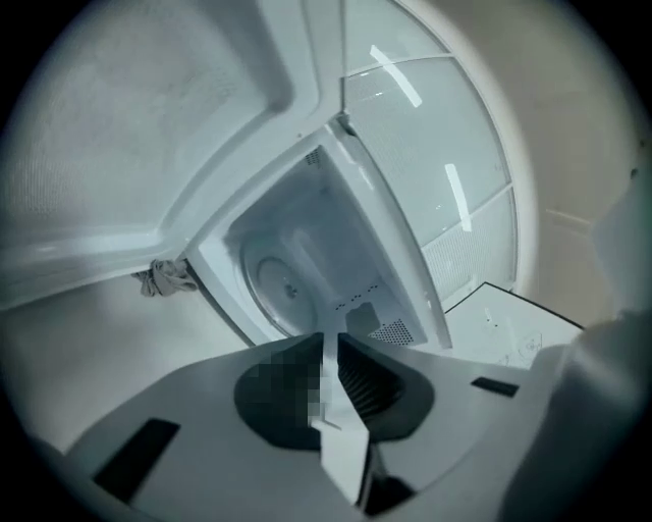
Need depth of the plate @ x=277, y=291 from the camera. (Unit: cm)
Answer "skip" if you can't see it. Answer: 27.3
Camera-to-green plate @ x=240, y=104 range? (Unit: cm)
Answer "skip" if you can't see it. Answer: skip
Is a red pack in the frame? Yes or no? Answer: No
I'm trying to tell which is farther from the camera, the spot at x=292, y=322 or the spot at x=223, y=148. Answer: spot at x=292, y=322
